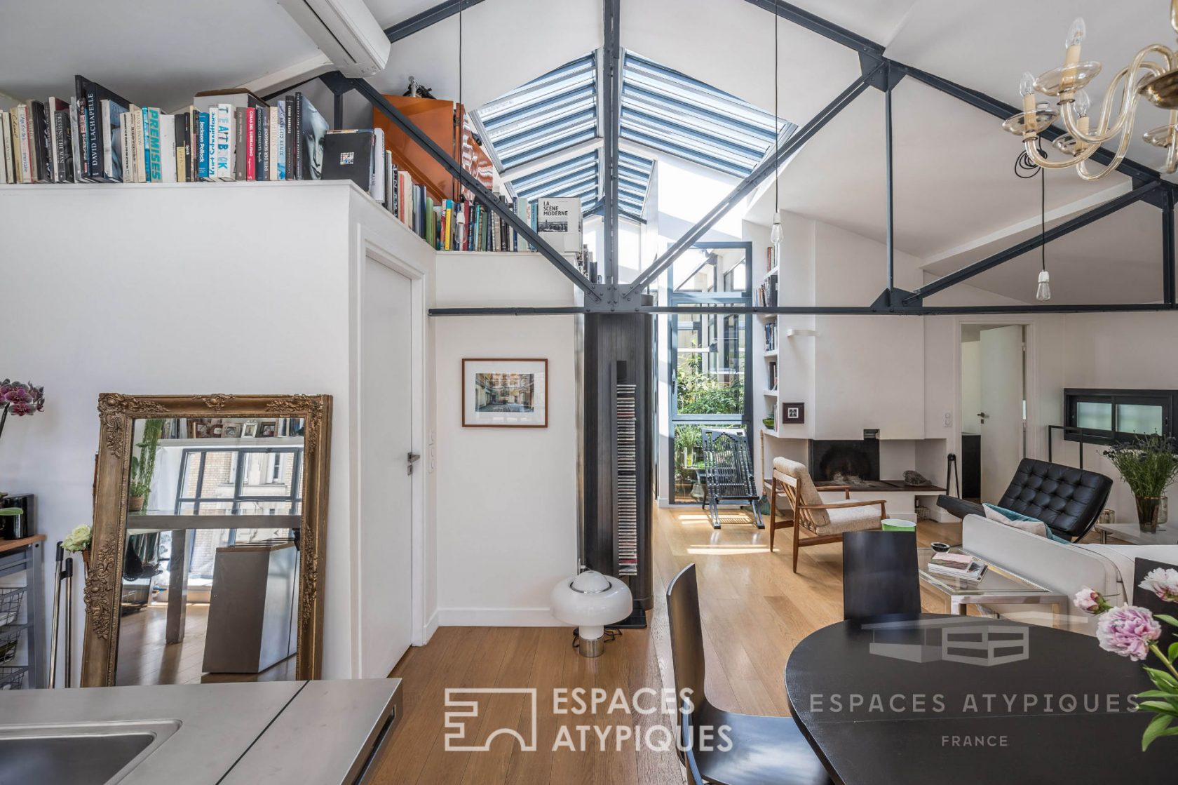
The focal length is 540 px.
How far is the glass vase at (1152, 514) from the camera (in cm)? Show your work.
Edges: (1150, 496), (1150, 533)
Physical size ~ 27.5 cm
Size in the image = 533 - 496 = 37 px
Depth = focal length * physical size / size in the image = 540 * 27.5 / 37 = 401.4 cm
